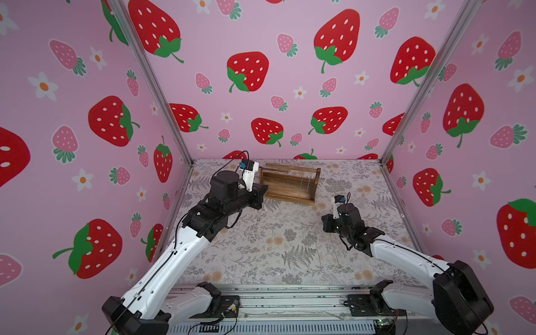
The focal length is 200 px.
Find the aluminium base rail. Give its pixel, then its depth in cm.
(266, 310), 75.3 cm
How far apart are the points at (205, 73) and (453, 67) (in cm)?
100.3
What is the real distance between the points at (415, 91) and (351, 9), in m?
0.479
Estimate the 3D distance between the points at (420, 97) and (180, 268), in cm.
114.9
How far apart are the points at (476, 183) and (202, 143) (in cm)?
122.8
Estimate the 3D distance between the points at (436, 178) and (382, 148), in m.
0.393
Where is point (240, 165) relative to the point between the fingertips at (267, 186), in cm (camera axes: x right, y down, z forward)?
-7.0, -6.5, -11.9
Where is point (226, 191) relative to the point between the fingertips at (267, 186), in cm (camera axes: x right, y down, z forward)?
-9.2, 0.5, -19.3
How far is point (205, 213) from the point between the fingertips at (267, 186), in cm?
25.8
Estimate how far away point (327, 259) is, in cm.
87.2
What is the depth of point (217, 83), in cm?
92.6
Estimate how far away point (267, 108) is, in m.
1.015
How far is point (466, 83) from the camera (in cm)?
72.7
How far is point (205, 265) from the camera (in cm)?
85.6
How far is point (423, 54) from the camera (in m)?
0.834
